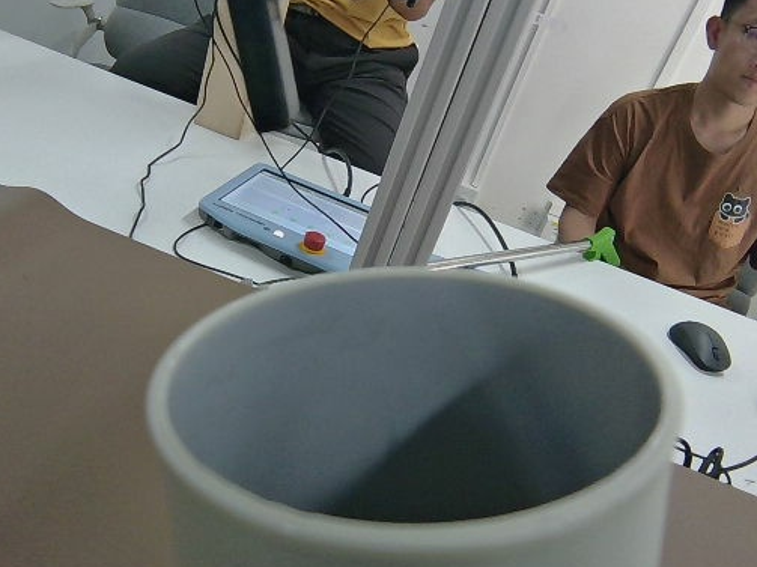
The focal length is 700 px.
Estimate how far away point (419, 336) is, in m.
0.149
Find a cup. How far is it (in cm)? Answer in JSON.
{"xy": [393, 438], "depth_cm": 15.5}
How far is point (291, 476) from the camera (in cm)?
14.9
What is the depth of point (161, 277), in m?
0.642
